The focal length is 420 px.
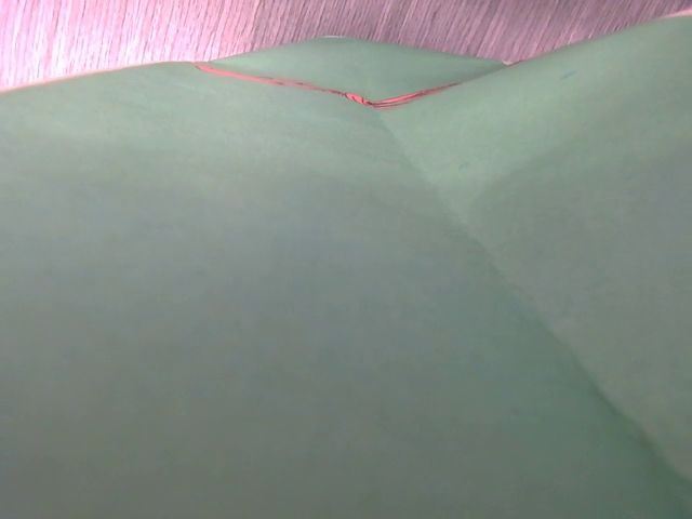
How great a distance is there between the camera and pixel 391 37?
0.741 ft

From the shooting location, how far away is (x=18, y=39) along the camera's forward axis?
0.202m

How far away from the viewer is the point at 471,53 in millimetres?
235

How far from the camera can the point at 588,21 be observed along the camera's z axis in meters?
0.238

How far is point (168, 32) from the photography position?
210 millimetres

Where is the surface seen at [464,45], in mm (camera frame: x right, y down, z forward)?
(65, -118, 233)

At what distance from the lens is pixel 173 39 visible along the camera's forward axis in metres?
0.211

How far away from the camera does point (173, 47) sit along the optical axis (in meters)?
0.212

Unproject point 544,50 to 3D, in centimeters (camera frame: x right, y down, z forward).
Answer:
(11.3, -12.0, 24.0)

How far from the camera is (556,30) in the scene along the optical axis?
9.33 inches

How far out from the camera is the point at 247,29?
0.704 feet
